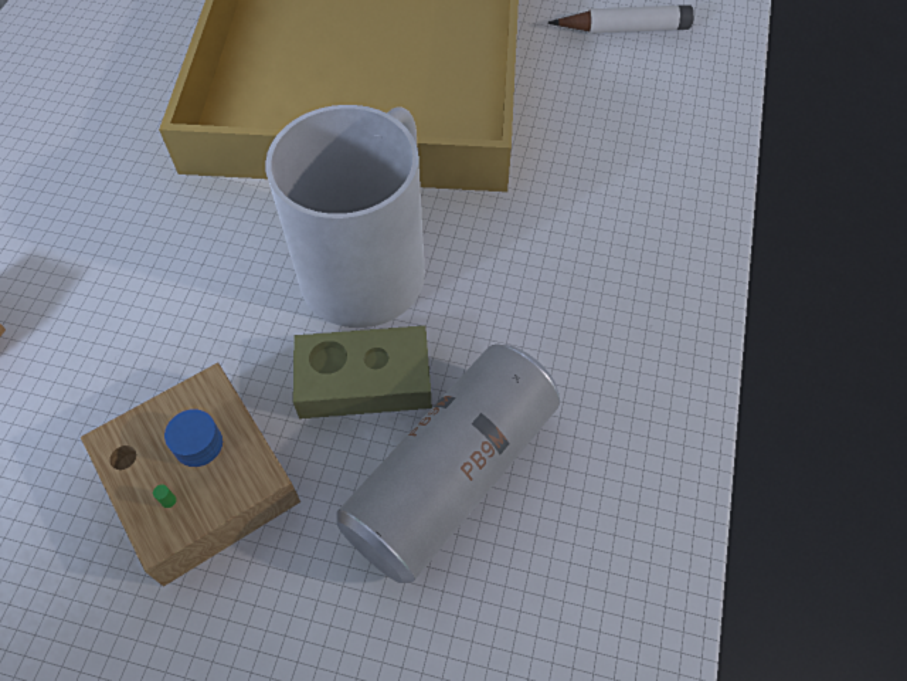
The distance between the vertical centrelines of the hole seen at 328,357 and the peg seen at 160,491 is 118 mm.
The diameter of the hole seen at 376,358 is 15 mm.
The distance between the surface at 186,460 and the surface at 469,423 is 150 mm.
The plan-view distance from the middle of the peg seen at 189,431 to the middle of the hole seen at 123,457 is 40 mm.
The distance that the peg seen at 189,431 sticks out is 16 mm.
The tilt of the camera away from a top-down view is 31°.
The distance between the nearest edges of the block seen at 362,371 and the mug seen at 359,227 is 15 mm.
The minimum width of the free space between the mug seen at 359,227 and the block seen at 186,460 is 71 mm.
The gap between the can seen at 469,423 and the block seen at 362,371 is 10 mm.
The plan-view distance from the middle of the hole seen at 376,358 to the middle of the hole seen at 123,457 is 148 mm.
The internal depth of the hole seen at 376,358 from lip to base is 5 mm.
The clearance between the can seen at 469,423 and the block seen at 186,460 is 30 mm.
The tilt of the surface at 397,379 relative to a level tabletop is 0°.
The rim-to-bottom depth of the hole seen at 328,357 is 8 mm.
